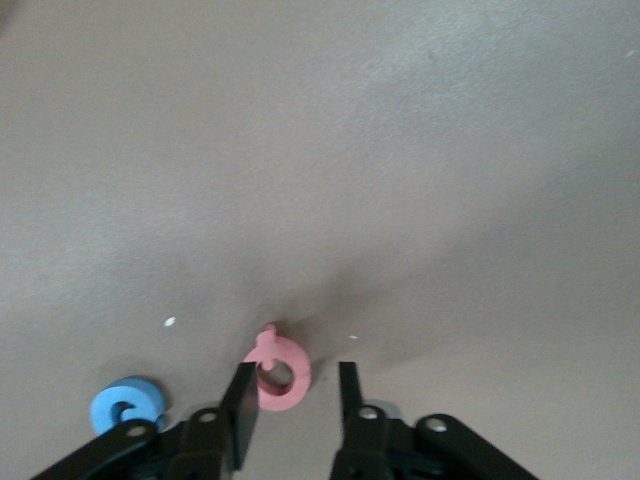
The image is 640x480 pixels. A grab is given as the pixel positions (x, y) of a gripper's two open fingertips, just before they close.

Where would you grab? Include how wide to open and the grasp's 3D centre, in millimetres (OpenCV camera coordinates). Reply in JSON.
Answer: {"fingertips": [[115, 358], [138, 431]], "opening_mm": 39, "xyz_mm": [-93, 74, 184]}

